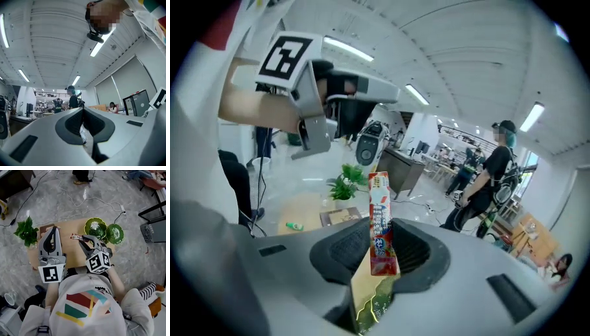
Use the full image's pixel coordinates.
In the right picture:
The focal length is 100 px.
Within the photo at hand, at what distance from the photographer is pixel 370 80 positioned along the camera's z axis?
0.10m

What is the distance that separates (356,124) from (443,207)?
2.56 meters

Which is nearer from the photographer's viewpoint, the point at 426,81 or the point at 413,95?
the point at 426,81

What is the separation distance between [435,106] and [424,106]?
55.4 centimetres

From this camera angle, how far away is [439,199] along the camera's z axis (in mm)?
2325

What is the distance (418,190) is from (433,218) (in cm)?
91.5

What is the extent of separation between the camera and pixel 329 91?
3.67 inches

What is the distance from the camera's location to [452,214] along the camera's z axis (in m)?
0.92

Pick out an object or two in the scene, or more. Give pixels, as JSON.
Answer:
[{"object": "candy", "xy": [381, 227]}]

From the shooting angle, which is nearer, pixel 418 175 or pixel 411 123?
pixel 418 175

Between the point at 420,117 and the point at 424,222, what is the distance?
4822mm

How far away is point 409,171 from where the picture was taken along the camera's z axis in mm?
1539

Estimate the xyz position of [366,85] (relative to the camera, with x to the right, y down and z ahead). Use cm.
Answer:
(-1.8, -10.3, 9.9)

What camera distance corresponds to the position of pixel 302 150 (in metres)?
0.11

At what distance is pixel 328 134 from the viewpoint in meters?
0.12

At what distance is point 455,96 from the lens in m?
2.14

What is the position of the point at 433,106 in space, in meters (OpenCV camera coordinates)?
(2.286, -2.717, 3.639)

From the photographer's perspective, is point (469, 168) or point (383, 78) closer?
point (469, 168)
